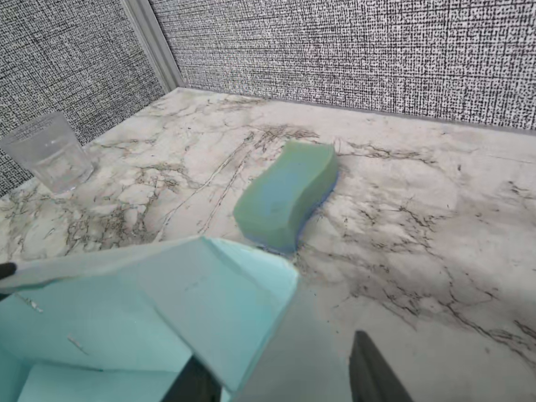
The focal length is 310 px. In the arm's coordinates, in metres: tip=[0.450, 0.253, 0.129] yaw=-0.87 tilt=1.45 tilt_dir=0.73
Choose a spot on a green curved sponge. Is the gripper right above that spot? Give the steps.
Green curved sponge: pixel (289, 192)
Spot straight below the gripper: below the picture
Gap right in the picture: about -0.014 m
Gap up in the picture: about 0.171 m
Picture right, in the arm's axes = (cos(yaw), sin(yaw)) = (cos(-0.87), sin(-0.87)) = (0.645, -0.764)
Picture up, in the arm's axes = (-sin(yaw), cos(yaw)) = (0.764, 0.645)
Move = gap right * picture right + gap up * picture up = -0.014 * (0.645, -0.764) + 0.171 * (0.764, 0.645) = (0.122, 0.121) m
New position = tip + move = (0.450, 0.253) + (0.122, 0.121) = (0.572, 0.374) m
Distance to move = sqrt(0.122^2 + 0.121^2) = 0.172 m
Lined up (within 0.02 m)? 0.172 >= 0.02, so no
